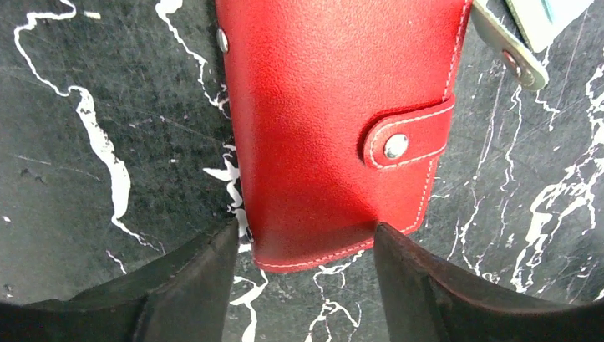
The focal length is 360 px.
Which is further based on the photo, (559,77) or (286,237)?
(559,77)

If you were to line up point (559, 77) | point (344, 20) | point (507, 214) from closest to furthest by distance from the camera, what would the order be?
point (344, 20), point (559, 77), point (507, 214)

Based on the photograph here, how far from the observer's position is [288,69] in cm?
10.2

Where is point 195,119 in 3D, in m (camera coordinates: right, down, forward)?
(-0.035, -0.017, 0.122)

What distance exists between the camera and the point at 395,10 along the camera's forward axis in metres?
0.104

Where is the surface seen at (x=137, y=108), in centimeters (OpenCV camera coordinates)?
(-5.1, -2.0, 11.4)

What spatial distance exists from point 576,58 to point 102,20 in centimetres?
19.5

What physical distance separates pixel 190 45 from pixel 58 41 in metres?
0.034

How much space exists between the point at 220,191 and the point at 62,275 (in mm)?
67

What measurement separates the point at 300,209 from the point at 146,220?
5.8cm

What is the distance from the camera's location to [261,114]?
10.9cm

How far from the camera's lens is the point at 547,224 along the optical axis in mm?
236

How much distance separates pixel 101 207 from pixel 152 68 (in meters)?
0.053

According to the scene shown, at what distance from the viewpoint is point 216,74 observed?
11.7 centimetres

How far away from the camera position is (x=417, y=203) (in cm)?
15.1

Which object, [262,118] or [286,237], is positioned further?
[286,237]

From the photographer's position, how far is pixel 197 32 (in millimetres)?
109

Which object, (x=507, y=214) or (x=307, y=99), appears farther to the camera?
(x=507, y=214)

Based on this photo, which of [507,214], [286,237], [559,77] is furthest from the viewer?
[507,214]

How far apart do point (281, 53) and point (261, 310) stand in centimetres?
13.5

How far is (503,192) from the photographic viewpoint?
0.200m

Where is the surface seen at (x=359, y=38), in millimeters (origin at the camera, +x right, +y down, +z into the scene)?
(17, -38, 104)

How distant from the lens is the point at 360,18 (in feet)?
0.331
